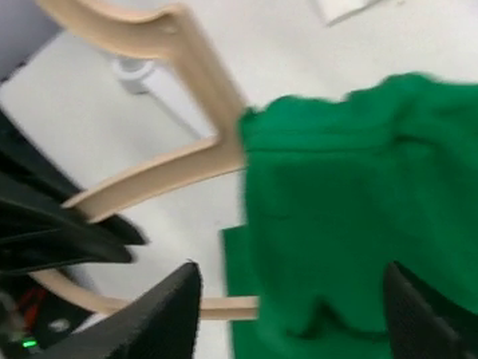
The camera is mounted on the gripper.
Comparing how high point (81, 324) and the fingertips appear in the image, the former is lower.
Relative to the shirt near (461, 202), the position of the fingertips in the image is lower.
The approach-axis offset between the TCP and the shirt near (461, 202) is 30 mm.
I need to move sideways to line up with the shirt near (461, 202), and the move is 56 mm to the right.
